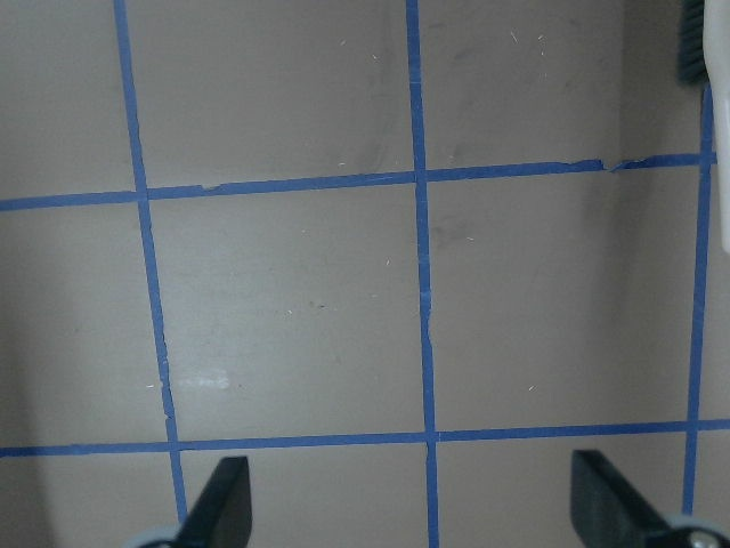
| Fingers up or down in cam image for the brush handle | up |
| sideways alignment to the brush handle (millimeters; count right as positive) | +235 |
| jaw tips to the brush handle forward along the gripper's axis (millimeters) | 244 |
